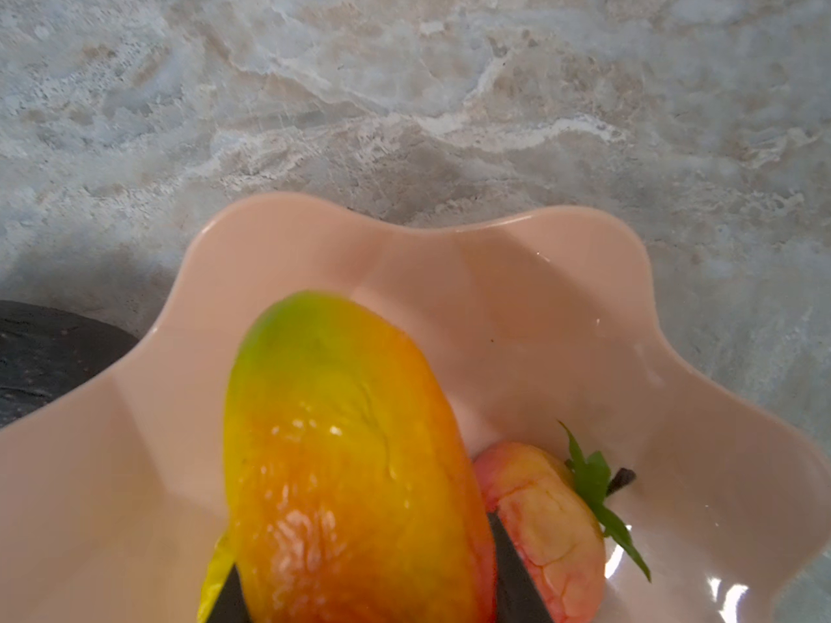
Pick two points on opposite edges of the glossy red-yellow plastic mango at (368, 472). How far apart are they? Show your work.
Real size ≈ 3.9 cm
Edges: (226, 481), (471, 467)
Apparent size = √((471 - 226)² + (481 - 467)²) = 245 px
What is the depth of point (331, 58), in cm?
18.4
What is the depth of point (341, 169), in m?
0.183
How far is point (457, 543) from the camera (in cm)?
6.7
